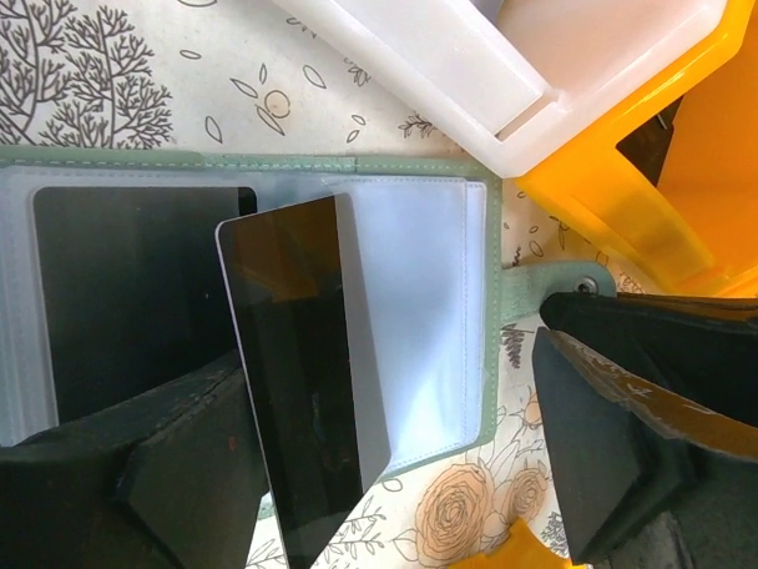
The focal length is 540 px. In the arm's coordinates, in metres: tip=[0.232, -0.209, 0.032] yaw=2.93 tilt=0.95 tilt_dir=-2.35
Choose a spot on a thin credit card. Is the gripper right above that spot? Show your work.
Thin credit card: at (298, 303)
Where the gripper would land: (377, 331)
Offset right in the image ~ -0.035 m
Offset up in the image ~ 0.015 m
Image right, in the arm's axes = (cos(yaw), sin(yaw)) = (cos(2.93), sin(2.93)) = (-0.978, 0.210)
Image up, in the arm's axes = (-sin(yaw), cos(yaw)) = (-0.210, -0.978)
Move = offset right * image right + offset up * image up = -0.035 * (-0.978, 0.210) + 0.015 * (-0.210, -0.978) = (0.031, -0.022) m
Goal = tip + move = (0.232, -0.209) + (0.031, -0.022) = (0.263, -0.231) m
Distance to move = sqrt(0.031**2 + (-0.022)**2) = 0.038 m
Lined up (within 0.02 m)? 0.038 >= 0.02, so no
